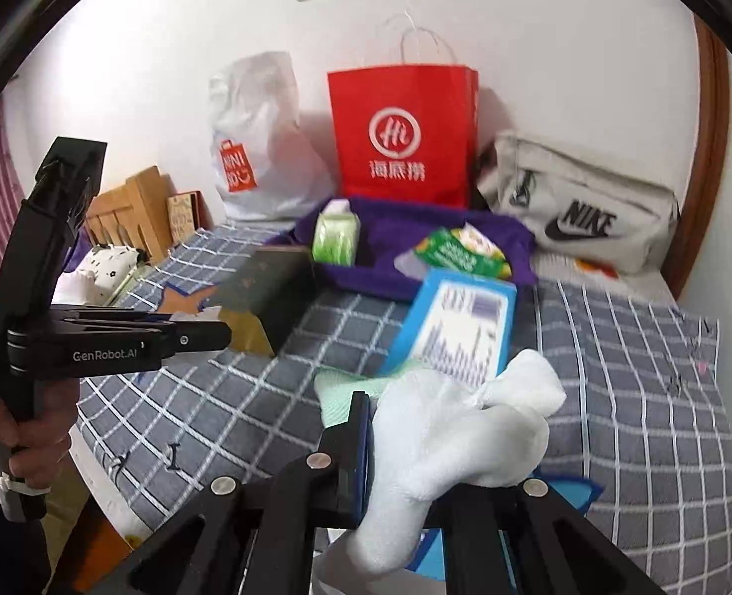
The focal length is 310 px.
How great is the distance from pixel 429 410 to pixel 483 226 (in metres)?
0.42

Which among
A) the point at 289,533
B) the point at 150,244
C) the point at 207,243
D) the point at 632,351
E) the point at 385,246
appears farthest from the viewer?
the point at 150,244

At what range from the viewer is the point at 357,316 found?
336 mm

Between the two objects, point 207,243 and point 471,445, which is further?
point 207,243

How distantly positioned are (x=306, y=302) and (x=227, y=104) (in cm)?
38.5

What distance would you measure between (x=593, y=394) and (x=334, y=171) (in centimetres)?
55.8

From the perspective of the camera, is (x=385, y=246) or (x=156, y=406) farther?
(x=385, y=246)

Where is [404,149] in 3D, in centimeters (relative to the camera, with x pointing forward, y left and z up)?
(44.9, -5.9, 23.9)

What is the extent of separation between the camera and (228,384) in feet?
0.90

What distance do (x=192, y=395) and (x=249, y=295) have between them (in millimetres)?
118

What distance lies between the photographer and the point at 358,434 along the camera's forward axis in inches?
3.34

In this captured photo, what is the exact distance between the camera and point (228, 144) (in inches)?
18.03

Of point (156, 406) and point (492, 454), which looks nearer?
point (492, 454)

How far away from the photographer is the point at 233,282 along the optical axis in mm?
303

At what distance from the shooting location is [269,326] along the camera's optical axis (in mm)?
280

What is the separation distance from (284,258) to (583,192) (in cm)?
42.7

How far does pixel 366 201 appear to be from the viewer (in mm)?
511

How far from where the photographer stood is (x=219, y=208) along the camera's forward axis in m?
0.84

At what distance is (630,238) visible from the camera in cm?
33.8

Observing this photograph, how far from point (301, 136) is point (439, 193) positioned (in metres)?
0.27

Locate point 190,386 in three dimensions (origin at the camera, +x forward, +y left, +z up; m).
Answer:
(0.271, 0.183, -0.088)

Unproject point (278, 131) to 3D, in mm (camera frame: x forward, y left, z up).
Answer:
(444, 147, 278)

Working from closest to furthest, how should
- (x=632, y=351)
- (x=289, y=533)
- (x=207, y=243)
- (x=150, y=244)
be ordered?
(x=289, y=533) → (x=632, y=351) → (x=207, y=243) → (x=150, y=244)
